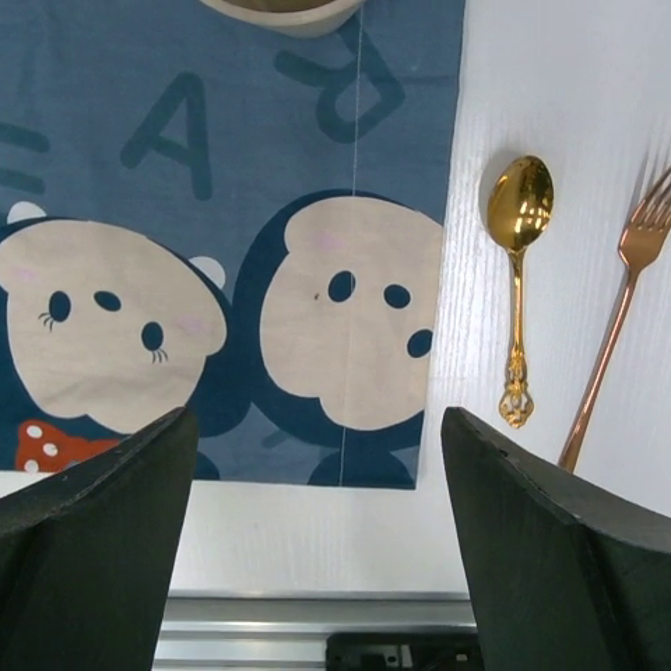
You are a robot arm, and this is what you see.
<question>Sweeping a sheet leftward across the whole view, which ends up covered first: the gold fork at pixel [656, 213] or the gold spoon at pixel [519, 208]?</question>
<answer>the gold fork</answer>
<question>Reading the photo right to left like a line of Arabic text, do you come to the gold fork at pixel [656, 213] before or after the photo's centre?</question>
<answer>before</answer>
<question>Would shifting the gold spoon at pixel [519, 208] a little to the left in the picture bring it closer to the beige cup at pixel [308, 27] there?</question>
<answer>yes</answer>
